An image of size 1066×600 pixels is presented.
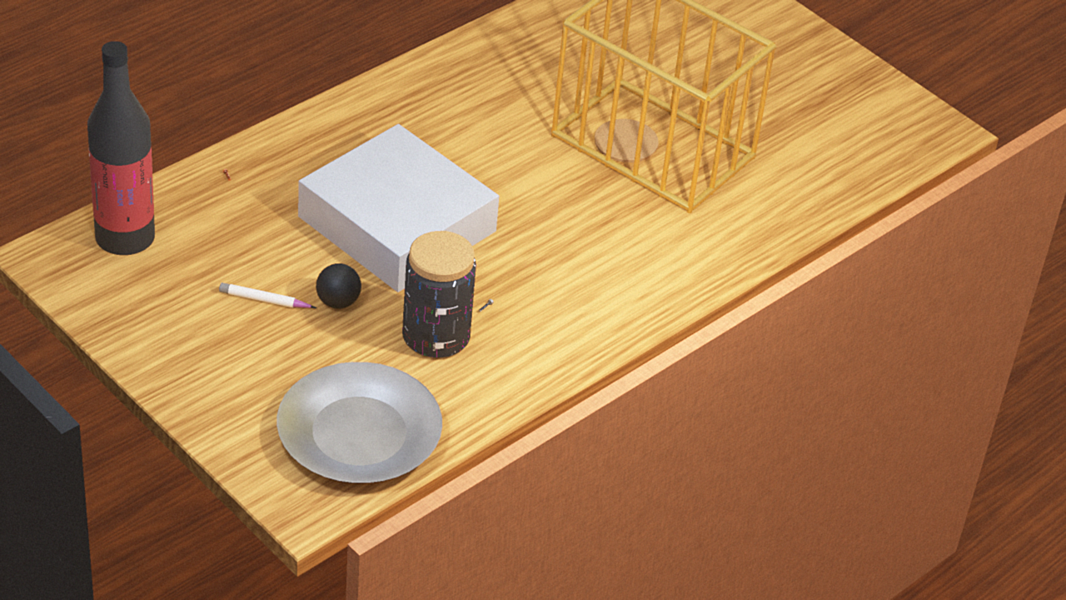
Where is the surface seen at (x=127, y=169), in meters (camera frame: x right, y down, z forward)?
(-0.498, -0.160, 2.933)

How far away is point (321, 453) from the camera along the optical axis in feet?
9.201

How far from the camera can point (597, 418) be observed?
2733 millimetres

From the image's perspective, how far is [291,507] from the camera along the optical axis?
274.9 cm

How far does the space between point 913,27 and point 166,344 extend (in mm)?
2338

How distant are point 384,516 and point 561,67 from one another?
2.376ft

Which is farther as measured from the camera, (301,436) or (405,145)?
(405,145)

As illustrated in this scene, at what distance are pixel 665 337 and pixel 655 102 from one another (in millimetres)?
454

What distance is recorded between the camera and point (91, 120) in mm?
2911

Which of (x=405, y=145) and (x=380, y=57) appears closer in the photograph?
(x=405, y=145)

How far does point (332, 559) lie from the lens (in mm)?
3716

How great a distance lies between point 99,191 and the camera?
9.730 feet

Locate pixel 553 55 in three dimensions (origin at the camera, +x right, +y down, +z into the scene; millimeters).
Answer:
(29, -347, 3392)

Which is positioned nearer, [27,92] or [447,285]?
[447,285]

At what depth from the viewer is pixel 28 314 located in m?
4.051

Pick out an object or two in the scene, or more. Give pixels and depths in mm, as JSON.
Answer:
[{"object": "jar", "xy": [439, 294], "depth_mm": 2859}, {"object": "coaster", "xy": [626, 140], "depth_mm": 3263}]

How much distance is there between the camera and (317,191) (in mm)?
3051

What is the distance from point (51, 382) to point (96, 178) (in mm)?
1058
